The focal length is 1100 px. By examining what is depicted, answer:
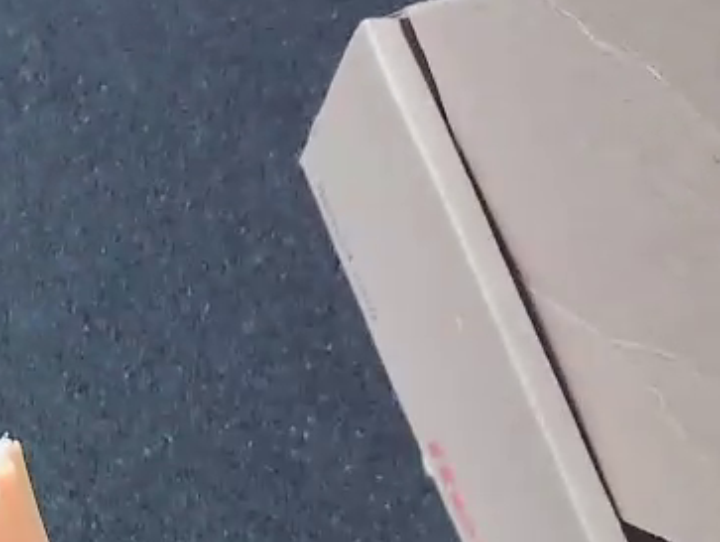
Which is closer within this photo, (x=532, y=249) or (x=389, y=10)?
(x=532, y=249)

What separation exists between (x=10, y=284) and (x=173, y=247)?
4.1cm

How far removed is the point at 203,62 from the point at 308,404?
3.42 inches

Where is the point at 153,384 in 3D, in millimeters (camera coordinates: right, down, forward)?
(-48, 26, 246)

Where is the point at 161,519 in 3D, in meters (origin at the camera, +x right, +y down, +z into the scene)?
(-0.046, 0.056, 0.240)

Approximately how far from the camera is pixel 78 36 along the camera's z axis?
0.849 ft

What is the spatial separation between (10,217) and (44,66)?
3.9cm

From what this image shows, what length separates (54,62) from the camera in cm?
25.7

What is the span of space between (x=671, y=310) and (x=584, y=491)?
3.5 centimetres

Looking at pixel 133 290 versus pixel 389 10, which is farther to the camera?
pixel 389 10

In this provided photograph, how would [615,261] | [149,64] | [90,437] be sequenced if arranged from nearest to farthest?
[615,261] → [90,437] → [149,64]

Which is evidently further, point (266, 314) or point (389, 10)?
point (389, 10)

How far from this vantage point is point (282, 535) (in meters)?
0.244

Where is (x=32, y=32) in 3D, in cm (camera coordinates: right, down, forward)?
(-8.3, -6.0, 25.7)

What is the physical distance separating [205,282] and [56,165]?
0.152ft

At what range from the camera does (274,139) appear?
262 millimetres

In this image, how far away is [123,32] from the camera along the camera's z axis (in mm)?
261

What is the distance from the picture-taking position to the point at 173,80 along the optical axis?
0.261 meters

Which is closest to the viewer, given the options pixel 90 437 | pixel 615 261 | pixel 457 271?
pixel 615 261

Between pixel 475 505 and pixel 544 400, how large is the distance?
0.219ft

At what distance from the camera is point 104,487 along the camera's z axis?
239mm

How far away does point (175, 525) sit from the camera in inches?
9.44

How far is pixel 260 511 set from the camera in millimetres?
244
